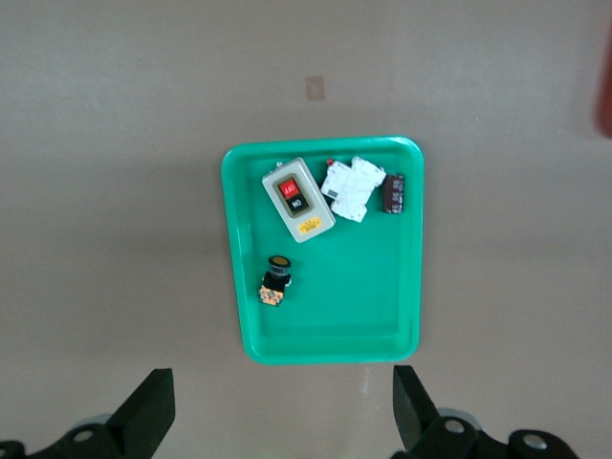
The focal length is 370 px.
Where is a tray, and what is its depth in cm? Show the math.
Position in the image: (349, 308)
Edges: (321, 140), (328, 363)
Span in pixels = sqrt((328 - 321)^2 + (363 - 140)^2) = 223 px
Physical span ≈ 33.1 cm
Depth = focal length * physical span / span in pixels = 370 * 33.1 / 223 = 54.9 cm
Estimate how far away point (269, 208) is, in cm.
52.4
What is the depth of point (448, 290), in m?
0.554
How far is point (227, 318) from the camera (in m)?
0.582
